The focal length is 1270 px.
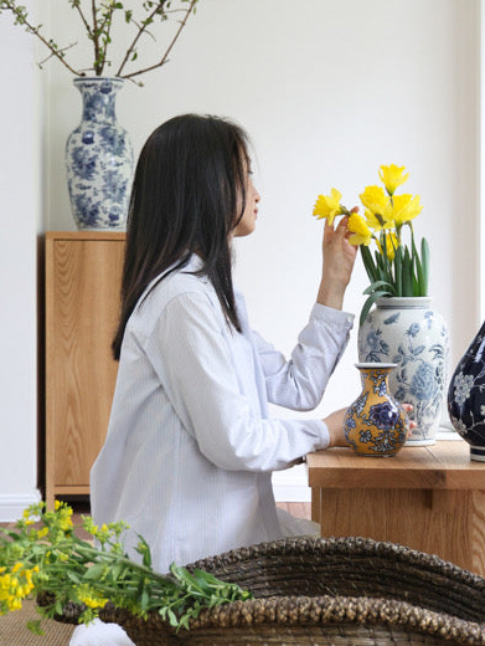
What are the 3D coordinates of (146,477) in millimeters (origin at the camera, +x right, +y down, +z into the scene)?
(-161, 261, 2203)

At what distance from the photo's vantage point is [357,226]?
2284 millimetres

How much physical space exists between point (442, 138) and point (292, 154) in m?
0.55

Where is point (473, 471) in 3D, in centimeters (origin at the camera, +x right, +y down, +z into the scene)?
(39, 25, 216)

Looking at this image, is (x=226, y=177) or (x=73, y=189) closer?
(x=226, y=177)

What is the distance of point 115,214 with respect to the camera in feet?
13.6

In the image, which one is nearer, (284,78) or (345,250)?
(345,250)

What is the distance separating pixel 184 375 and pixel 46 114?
2503 millimetres

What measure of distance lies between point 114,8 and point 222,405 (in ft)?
8.18

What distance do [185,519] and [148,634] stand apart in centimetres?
37

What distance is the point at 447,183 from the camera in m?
4.54

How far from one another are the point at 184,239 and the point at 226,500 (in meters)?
0.45

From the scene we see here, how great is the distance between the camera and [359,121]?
4.54 metres

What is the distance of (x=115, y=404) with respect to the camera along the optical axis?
2.23m

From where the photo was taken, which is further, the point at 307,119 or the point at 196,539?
the point at 307,119

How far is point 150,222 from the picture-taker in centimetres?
224

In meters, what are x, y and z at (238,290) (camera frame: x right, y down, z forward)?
(-0.01, -0.06, 2.40)

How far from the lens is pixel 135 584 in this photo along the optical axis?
5.74 ft

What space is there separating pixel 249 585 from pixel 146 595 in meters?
0.37

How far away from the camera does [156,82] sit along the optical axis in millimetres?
4510

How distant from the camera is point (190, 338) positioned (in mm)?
2079
